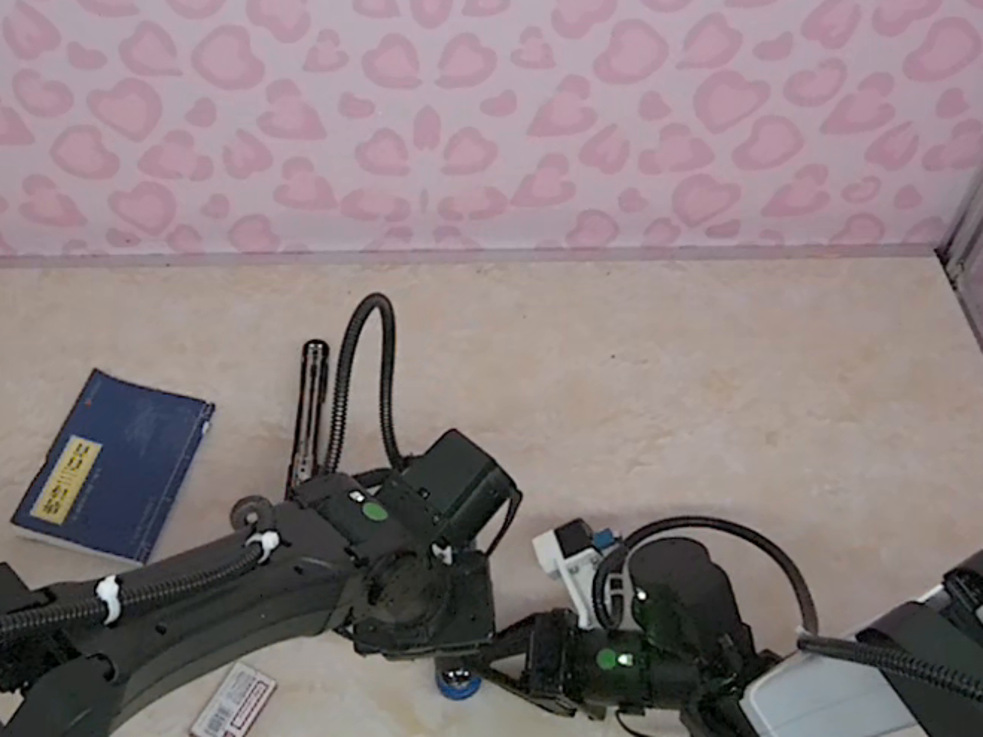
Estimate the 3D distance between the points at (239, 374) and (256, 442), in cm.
9.1
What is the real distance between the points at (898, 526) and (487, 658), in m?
0.42
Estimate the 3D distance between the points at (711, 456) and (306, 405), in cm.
39.3
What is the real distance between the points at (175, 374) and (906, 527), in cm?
71.6
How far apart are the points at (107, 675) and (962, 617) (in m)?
0.43
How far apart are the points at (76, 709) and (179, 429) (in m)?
0.63
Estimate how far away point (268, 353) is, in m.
1.15
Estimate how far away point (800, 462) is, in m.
1.07
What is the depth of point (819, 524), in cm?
102.2
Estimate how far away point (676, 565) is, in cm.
77.2
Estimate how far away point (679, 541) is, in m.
0.80
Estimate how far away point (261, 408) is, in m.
1.10
